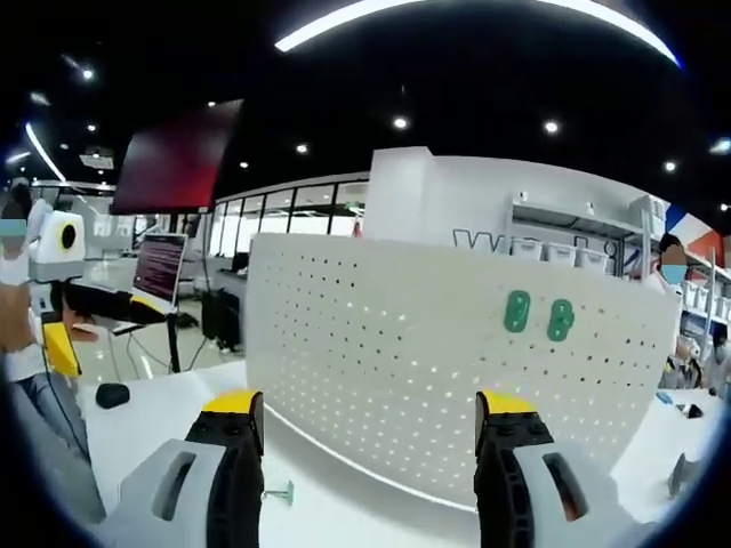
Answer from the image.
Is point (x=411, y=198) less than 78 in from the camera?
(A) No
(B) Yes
A
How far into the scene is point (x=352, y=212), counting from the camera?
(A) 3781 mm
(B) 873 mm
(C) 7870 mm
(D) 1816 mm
A
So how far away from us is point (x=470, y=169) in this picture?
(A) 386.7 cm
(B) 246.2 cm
B
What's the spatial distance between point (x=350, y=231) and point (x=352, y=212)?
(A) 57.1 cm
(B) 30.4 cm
B
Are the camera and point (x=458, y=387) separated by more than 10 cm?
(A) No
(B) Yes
B
